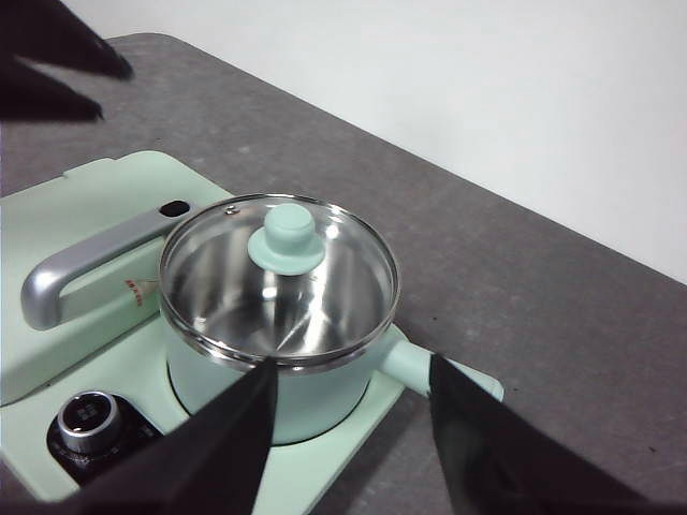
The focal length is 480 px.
Q1. Depth reading at the point at (196,20)? Roughly is fine. Answer in a sentence.
A1. The depth of the point at (196,20) is 90cm.

Q2. Depth reading at the point at (9,321)? Roughly is fine. Answer in a sentence.
A2. The depth of the point at (9,321) is 32cm.

Q3. Depth reading at the point at (378,374)? Roughly is fine. Answer in a sentence.
A3. The depth of the point at (378,374) is 38cm.

Q4. Depth reading at the point at (669,290)? Roughly is fine. Answer in a sentence.
A4. The depth of the point at (669,290) is 62cm.

Q5. Depth reading at the point at (39,410)? Roughly is fine. Answer in a sentence.
A5. The depth of the point at (39,410) is 31cm.

